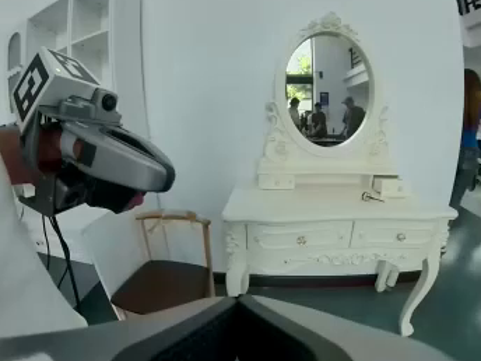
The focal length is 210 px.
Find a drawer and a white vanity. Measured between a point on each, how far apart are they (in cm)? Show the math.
Drawer: pixel (291, 237), depth ~ 80.2 cm
White vanity: pixel (313, 214), depth ~ 77.7 cm
Offset across the image ~ 12.0 cm
Depth offset = 80.2 - 77.7 = 2.5 cm
Distance = sqrt(offset across the image**2 + depth offset**2) = sqrt(12.0**2 + 2.5**2) = 12.3 cm
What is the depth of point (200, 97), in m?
1.132
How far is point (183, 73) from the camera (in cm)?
109.6
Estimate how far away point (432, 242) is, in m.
0.737
